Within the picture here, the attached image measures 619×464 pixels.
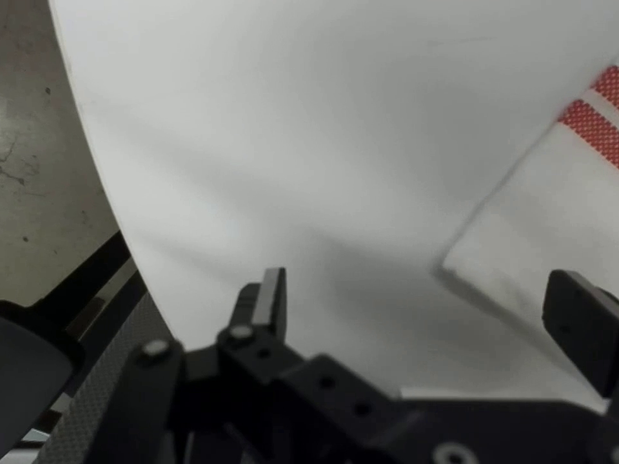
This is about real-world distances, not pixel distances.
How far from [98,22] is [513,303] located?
207 millimetres

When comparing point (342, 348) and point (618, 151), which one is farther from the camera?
point (342, 348)

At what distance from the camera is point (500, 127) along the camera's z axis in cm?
18.0

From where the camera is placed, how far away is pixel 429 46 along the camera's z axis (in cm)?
17.2

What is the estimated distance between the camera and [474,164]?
187mm

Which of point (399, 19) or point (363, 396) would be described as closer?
point (363, 396)

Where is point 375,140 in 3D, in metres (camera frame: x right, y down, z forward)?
(0.026, -0.037, 0.188)

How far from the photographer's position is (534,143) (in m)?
0.181

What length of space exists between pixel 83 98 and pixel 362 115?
114 mm

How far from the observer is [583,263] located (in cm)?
19.7

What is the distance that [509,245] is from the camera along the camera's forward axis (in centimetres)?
19.8

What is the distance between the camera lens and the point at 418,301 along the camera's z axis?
21.6 centimetres

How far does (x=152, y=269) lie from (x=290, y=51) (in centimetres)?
11.9

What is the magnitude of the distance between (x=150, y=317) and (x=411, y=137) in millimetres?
268

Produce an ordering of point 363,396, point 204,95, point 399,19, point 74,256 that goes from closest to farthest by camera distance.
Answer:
point 363,396 < point 399,19 < point 204,95 < point 74,256

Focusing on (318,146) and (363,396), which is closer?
(363,396)

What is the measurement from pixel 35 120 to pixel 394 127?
42.17 inches

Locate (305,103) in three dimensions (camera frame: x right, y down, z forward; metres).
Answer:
(-0.002, -0.050, 0.186)

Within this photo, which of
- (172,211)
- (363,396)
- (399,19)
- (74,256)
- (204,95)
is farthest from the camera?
(74,256)

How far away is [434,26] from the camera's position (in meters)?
0.169

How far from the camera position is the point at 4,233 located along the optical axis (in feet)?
3.861

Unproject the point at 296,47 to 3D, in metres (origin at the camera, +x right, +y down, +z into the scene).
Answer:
(-0.005, -0.069, 0.178)

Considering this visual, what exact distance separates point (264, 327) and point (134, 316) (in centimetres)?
29.0
